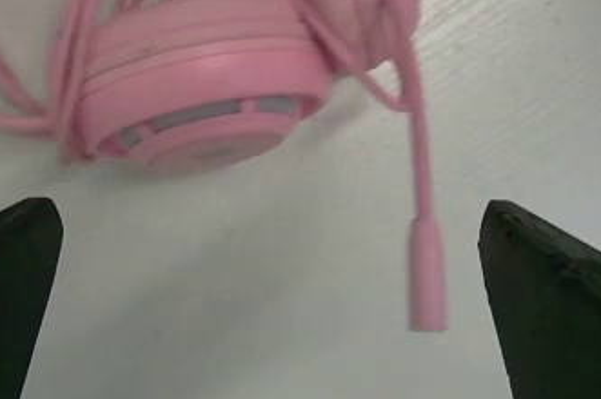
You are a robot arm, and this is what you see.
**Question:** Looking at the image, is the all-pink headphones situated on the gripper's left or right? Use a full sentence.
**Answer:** To bring the tool in line with the all-pink headphones, nudge it left.

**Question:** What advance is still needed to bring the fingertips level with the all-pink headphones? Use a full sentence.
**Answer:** Projected onto the approach axis, the distance from the fingertips to the all-pink headphones comes to 7.8 cm.

